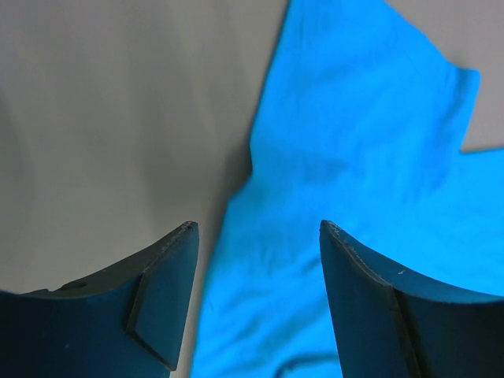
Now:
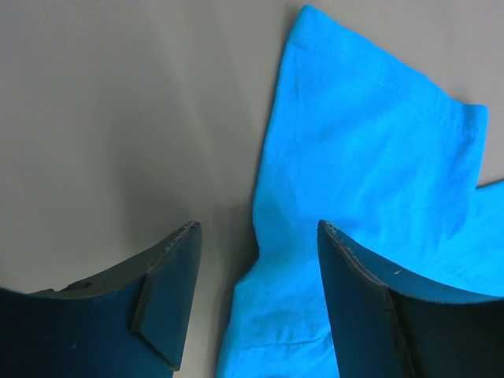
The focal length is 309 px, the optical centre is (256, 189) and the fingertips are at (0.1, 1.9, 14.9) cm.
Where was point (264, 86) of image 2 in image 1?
[270, 28]
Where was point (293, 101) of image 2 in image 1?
[295, 47]
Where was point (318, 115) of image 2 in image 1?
[318, 61]
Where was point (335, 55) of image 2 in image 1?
[340, 6]
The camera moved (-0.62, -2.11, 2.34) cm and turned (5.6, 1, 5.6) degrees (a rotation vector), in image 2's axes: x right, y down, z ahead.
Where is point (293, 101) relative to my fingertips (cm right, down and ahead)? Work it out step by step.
In image 1: (295, 47)
Lens distortion: small, but there's too little parallax to triangulate reliably
Depth by eye ≈ 15.6 cm
Right of the camera = (x - centre x) · depth / focal length = (293 - 256) · 15.6 / 309 = 1.9 cm
Down from the camera = (y - centre y) · depth / focal length = (101 - 189) · 15.6 / 309 = -4.4 cm
Offset = (right, down, depth) - fingertips = (1.9, -4.4, 15.6) - (0.1, 1.9, 14.9) = (1.8, -6.3, 0.7) cm
Would the fingertips close on that exact spot? no
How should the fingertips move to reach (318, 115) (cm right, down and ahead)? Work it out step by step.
In image 1: (318, 61)
Lens distortion: small
With the camera's turn undone = (318, 61) rotated by (-5.6, -1, -5.6) degrees = (299, 90)
Disparity in y = 90 - 115 = -25 px
Pixels from centre = 90 - 189 = -99 px
Depth = (focal length · move down - pixels from centre · move ahead) / disparity = (309 · (-2.11) - (-99) · 2.34) / (-25) = (-651.99 - (-231.66)) / (-25) = -420.33 / (-25) = 16.8 cm
Right of the camera = (x - centre x) · depth / focal length = (318 - 256) · 16.8 / 309 = 3.4 cm
Down from the camera = (y - centre y) · depth / focal length = (115 - 189) · 16.8 / 309 = -4.0 cm
Offset = (right, down, depth) - fingertips = (3.4, -4.0, 16.8) - (0.1, 1.9, 14.9) = (3.3, -5.9, 1.9) cm
Would the fingertips close on that exact spot? no
